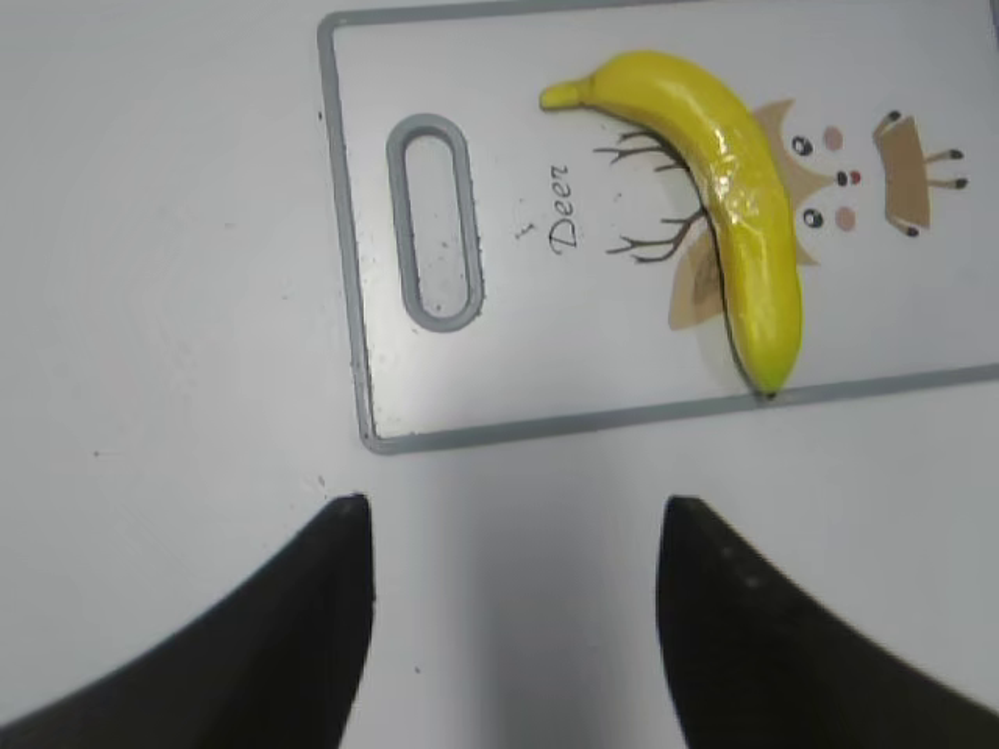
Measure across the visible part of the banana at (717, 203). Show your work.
True size ≈ 14.9 cm
Opposite edges: (610, 61), (802, 315)
Size in the image = sqrt((802 - 610)^2 + (315 - 61)^2) = 318 px
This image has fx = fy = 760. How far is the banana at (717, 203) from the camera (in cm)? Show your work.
Depth = focal length * true size / size in the image = 760 * 14.9 / 318 = 35.6 cm
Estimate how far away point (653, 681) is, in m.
0.375
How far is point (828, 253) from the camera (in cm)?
38.6
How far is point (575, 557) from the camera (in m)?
0.377
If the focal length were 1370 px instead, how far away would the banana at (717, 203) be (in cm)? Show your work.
Depth = focal length * true size / size in the image = 1370 * 14.9 / 318 = 64.2 cm
